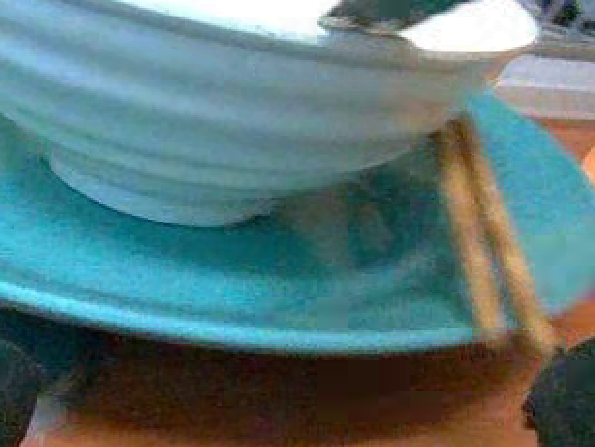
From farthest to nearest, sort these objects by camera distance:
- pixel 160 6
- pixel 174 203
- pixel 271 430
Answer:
pixel 174 203
pixel 271 430
pixel 160 6

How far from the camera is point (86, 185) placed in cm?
18.8

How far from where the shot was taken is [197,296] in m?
0.170

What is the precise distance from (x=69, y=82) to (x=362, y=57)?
0.052 meters

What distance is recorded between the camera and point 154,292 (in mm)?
167

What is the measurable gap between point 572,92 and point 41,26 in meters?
0.309

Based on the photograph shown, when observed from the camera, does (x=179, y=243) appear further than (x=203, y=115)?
Yes

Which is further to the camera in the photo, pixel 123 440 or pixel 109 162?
pixel 109 162

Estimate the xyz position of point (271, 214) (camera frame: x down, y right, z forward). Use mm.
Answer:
(-2, -8, 206)

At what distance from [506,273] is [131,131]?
0.075m

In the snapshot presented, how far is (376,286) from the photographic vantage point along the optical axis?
0.606 ft

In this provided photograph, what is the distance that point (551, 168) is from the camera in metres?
0.230

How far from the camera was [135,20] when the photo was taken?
0.124 m

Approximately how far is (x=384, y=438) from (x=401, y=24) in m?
0.081

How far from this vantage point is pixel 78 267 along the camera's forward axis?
0.169 meters

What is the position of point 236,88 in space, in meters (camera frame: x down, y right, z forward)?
(-0.023, -0.011, 0.133)

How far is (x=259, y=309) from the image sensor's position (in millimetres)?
170

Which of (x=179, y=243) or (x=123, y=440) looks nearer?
(x=123, y=440)

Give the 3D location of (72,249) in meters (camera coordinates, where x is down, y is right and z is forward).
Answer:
(0.006, -0.052, 0.175)

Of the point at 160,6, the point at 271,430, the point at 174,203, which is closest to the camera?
the point at 160,6

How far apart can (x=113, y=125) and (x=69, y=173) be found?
49mm

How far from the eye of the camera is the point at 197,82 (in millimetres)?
132
